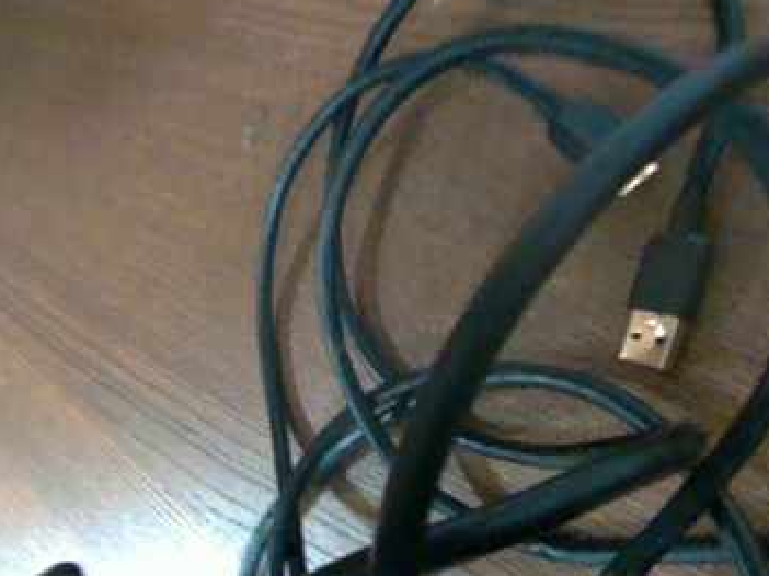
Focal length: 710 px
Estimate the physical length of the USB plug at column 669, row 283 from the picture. 32 mm
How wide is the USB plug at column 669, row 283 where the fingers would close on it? 15 mm
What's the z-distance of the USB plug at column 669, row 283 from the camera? 167 mm
